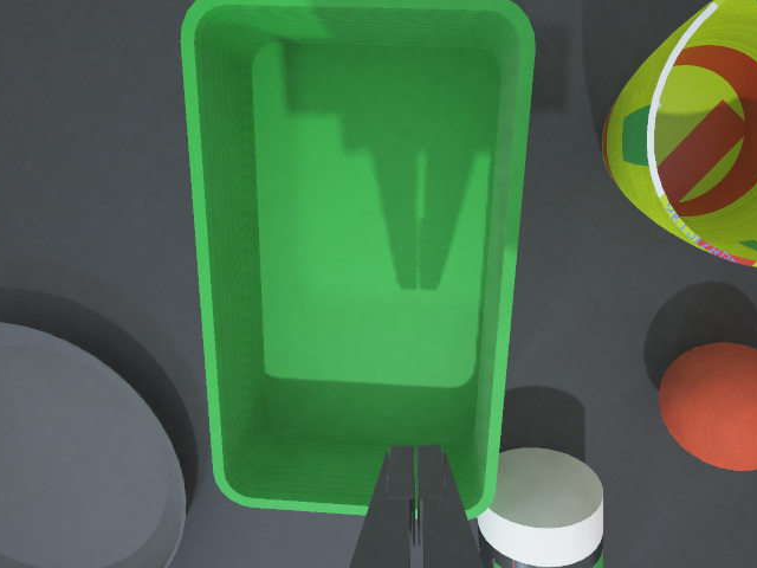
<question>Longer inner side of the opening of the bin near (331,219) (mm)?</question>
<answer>149 mm.</answer>
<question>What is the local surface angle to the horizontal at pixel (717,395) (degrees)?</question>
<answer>50 deg.</answer>
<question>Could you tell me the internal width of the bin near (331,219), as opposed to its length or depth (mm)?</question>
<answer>86 mm.</answer>
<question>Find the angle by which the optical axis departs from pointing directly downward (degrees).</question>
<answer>16 deg.</answer>
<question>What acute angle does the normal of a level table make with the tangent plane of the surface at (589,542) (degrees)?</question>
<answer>52 deg.</answer>
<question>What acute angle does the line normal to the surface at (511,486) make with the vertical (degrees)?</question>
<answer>90 deg.</answer>
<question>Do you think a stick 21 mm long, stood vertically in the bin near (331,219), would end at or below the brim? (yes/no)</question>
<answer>Yes.</answer>
